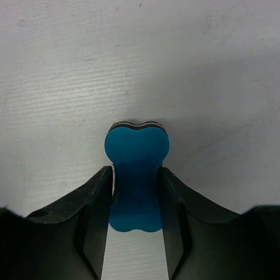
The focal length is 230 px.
the eraser at (136, 175) fingertip range (centimeters)	1.3
